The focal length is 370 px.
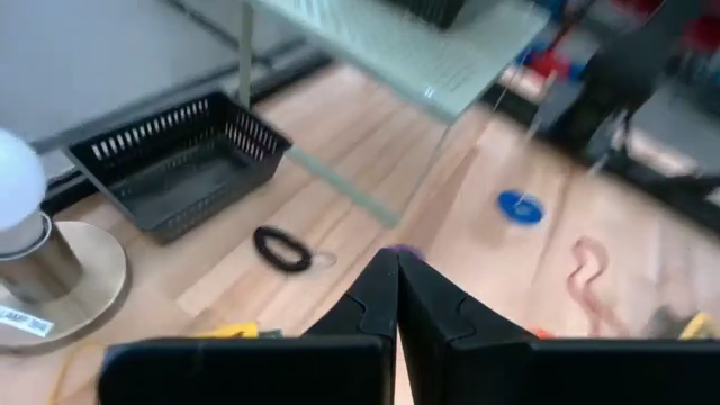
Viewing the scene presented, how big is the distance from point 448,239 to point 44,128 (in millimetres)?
1637

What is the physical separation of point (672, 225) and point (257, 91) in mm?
604

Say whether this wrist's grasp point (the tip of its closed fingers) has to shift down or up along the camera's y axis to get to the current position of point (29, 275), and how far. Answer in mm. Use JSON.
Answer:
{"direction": "down", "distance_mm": 24}

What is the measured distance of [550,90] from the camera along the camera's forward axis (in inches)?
25.42

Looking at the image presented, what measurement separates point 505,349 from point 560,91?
0.731m

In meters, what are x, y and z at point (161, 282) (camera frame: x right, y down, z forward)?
(-0.165, 0.063, 0.296)

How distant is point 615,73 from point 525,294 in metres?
0.320

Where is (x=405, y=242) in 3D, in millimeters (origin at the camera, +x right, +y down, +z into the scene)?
(45, 38, 383)

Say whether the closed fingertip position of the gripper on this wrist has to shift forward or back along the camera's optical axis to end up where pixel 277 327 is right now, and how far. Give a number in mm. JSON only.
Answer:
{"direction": "forward", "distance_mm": 187}

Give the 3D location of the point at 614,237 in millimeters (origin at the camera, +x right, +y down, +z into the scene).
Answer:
(328, 42, 471)

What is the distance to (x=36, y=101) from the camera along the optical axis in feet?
4.670

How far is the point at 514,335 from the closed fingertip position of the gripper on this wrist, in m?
0.055

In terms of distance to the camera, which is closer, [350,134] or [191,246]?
[191,246]

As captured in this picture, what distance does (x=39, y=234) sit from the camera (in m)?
0.216

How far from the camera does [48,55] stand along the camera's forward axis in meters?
1.596

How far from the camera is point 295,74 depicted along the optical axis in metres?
0.501

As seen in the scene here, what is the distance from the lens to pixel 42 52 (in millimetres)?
1597

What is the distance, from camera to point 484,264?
38.9cm

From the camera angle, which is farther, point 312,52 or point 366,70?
point 312,52

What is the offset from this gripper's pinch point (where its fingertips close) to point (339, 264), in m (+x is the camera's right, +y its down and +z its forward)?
(-0.033, 0.037, 0.237)

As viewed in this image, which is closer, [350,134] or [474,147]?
[350,134]

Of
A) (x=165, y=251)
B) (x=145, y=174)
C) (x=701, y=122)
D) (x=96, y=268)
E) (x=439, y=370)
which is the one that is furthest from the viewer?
(x=701, y=122)

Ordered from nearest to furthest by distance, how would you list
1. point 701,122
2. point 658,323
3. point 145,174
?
point 145,174 < point 658,323 < point 701,122

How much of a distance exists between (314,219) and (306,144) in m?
0.111

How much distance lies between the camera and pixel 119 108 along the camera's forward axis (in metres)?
1.504

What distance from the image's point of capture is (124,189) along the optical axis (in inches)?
13.37

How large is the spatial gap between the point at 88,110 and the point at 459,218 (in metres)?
1.648
